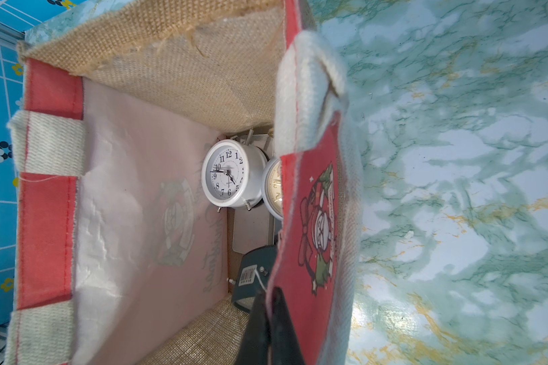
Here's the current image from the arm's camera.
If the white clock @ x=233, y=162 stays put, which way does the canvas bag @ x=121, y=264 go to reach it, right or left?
right

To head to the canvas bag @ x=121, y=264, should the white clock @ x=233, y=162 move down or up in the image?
down

